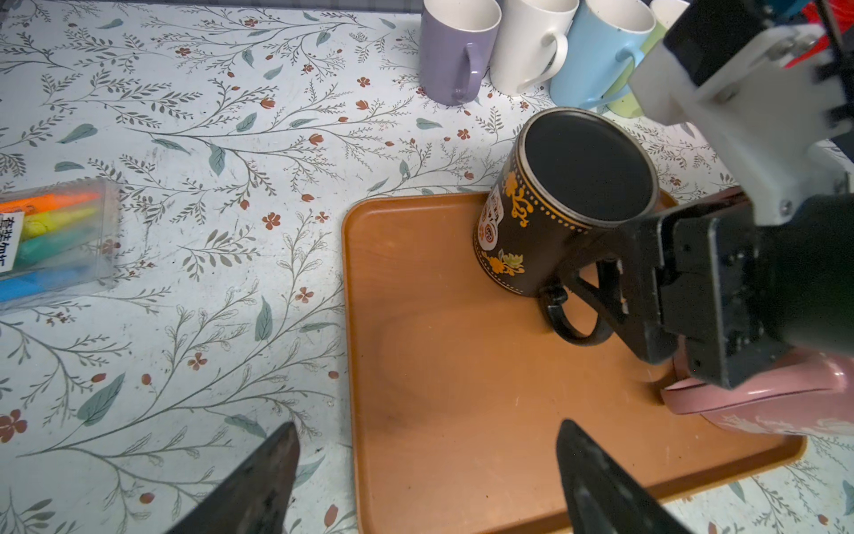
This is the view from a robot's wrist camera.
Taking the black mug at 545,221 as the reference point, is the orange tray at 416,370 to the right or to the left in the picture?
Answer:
left
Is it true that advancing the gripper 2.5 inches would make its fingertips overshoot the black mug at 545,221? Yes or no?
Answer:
no
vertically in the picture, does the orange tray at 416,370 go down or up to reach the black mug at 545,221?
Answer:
up
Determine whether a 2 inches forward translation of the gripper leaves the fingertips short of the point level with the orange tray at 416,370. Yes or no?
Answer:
yes
